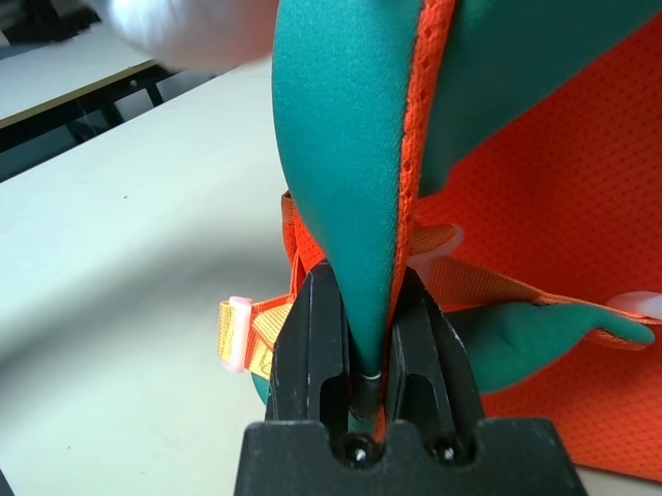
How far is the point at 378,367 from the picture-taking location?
95 millimetres

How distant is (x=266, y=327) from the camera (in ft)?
0.528

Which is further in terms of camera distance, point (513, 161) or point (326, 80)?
point (513, 161)

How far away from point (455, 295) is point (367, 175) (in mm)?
71

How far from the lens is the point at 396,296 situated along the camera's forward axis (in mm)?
91

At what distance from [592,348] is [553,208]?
5.5cm

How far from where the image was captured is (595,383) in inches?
6.14

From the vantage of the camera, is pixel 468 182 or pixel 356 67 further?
pixel 468 182

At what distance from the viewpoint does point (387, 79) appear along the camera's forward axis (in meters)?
0.073

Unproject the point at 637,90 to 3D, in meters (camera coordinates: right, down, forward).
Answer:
(0.102, -0.051, 0.132)

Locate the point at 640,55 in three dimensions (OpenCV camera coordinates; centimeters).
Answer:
(10.1, -6.2, 12.9)

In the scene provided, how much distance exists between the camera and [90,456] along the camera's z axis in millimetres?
223

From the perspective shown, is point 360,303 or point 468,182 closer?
point 360,303

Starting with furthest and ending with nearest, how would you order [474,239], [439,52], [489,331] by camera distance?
[474,239]
[489,331]
[439,52]

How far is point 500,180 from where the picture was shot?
0.162m

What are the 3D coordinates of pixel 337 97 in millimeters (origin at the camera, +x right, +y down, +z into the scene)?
(2, -29, 79)

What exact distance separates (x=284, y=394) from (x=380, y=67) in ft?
0.203

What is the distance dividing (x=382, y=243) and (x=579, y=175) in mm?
105

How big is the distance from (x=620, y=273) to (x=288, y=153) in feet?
0.456

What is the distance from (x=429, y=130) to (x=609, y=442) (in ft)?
0.538

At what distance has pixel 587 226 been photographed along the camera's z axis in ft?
0.504

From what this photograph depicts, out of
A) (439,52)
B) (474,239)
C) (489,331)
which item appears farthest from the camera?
(474,239)

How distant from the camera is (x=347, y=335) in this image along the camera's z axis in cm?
8.8
